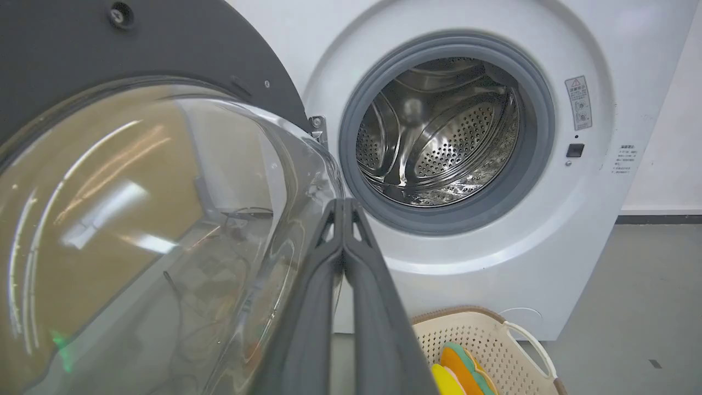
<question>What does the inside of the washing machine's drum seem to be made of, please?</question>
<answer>It seems to be made of shiny, perforated metal.</answer>
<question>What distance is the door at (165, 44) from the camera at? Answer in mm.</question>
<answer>184 millimeters</answer>
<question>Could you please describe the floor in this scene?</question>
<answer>The floor is plain, smooth and grey.</answer>
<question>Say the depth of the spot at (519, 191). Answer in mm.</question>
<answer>451 millimeters</answer>
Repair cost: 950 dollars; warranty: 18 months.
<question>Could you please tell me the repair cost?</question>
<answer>950 dollars</answer>
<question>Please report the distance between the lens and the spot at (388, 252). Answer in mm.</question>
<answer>535 millimeters</answer>
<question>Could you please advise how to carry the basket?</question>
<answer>Lift it by its handles.</answer>
